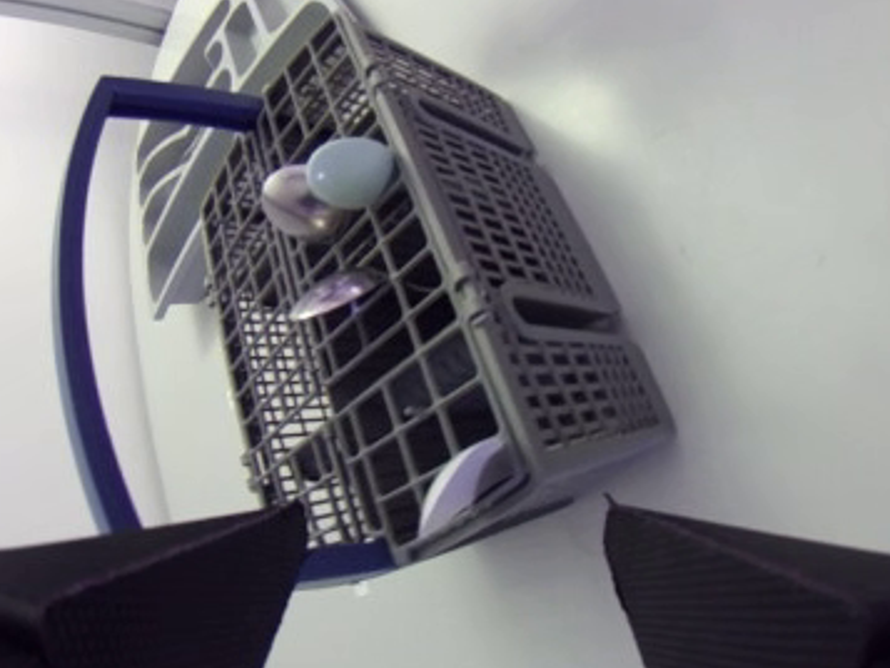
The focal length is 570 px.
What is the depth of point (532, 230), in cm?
22.4
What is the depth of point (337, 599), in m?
0.403
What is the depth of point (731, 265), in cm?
21.8
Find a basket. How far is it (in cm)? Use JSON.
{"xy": [482, 352], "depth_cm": 15.7}
